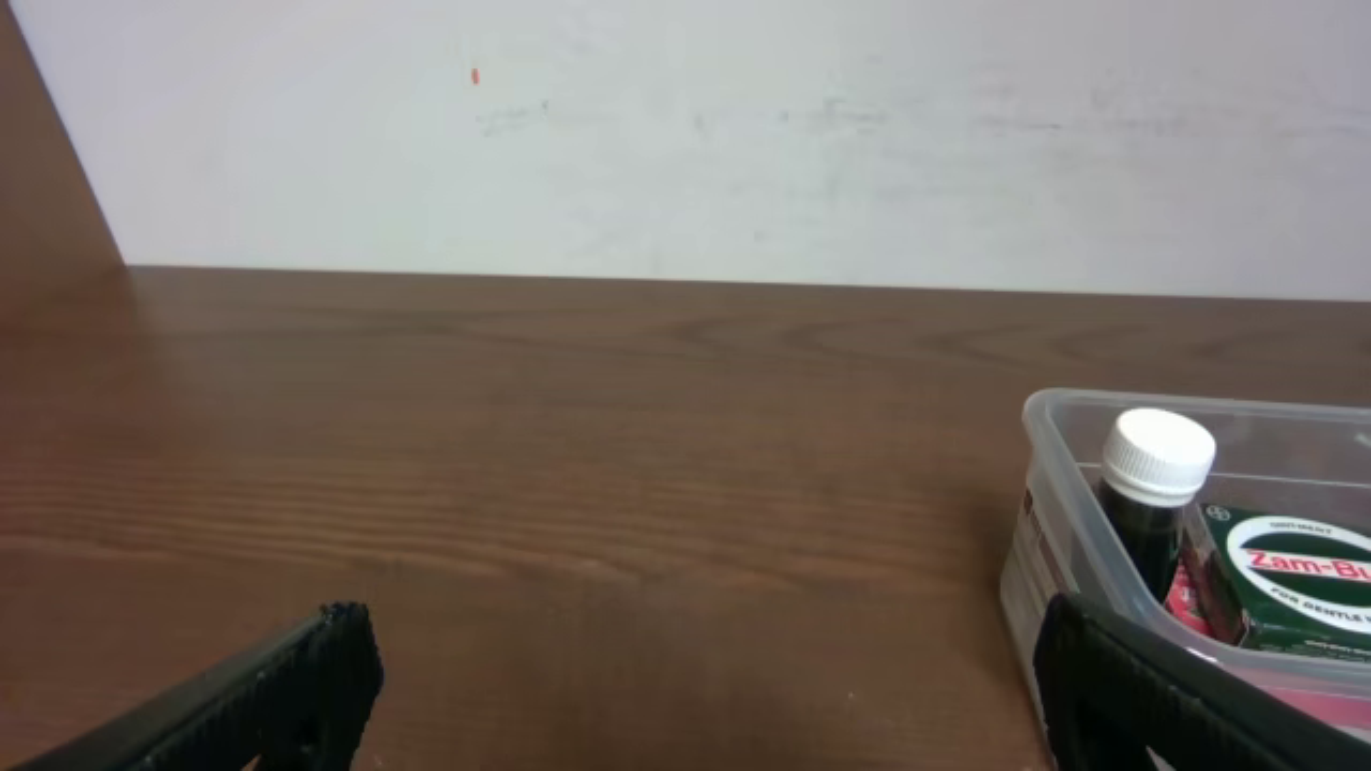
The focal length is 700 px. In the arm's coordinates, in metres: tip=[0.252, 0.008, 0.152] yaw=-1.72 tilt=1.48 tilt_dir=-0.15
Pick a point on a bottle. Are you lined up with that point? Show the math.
Bottle: pixel (1159, 446)
Spot straight below the gripper: below the picture
Error right in the picture ≈ 0.151 m
Error up in the picture ≈ 0.117 m
Picture right, in the arm's axes = (cos(yaw), sin(yaw)) = (cos(-1.72), sin(-1.72)) = (-0.149, -0.989)
Picture up, in the arm's axes = (-sin(yaw), cos(yaw)) = (0.989, -0.149)
Move = error right · picture right + error up · picture up = 0.151 · (-0.149, -0.989) + 0.117 · (0.989, -0.149) = (0.093, -0.167) m
Target = tip + move = (0.252, 0.008) + (0.093, -0.167) = (0.345, -0.159) m
Length of the move = √(0.093² + (-0.167)²) = 0.191 m
Lined up (within 0.02 m)? 0.191 ≥ 0.02, so no
